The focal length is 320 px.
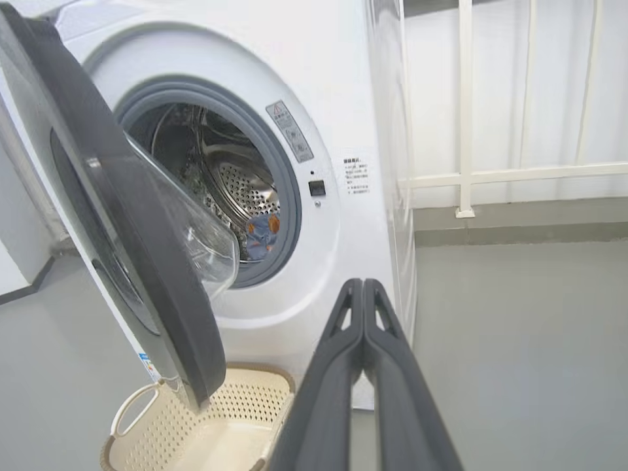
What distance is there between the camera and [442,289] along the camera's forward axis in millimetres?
922

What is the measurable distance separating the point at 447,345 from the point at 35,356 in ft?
3.900

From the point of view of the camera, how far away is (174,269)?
245 millimetres

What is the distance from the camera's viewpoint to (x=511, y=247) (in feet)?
3.475

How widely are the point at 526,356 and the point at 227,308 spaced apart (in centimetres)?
62.2

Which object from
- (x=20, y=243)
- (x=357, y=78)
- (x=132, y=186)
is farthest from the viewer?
(x=20, y=243)

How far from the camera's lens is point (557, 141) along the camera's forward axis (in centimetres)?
99.8

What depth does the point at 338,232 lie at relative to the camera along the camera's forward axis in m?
0.457

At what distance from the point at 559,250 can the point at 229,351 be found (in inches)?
41.68

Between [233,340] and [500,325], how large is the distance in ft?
2.011

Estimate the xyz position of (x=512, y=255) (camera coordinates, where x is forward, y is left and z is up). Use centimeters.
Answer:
(101.1, -67.3, -6.9)

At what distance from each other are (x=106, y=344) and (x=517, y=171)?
144.3cm

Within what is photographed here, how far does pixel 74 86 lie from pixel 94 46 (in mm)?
329

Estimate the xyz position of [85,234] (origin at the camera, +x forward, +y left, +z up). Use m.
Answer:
(0.560, 0.372, 0.001)

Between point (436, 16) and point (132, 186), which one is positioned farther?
point (436, 16)

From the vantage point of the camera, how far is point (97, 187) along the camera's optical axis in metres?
0.201

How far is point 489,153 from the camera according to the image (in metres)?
1.085

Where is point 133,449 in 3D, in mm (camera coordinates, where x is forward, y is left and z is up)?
(552, 298, -354)

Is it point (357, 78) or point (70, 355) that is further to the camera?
point (70, 355)

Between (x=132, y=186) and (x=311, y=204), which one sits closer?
(x=132, y=186)

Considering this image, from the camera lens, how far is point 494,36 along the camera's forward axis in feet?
3.080

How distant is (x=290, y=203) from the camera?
46.5cm

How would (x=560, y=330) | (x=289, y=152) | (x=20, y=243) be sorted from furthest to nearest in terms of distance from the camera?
(x=20, y=243), (x=560, y=330), (x=289, y=152)
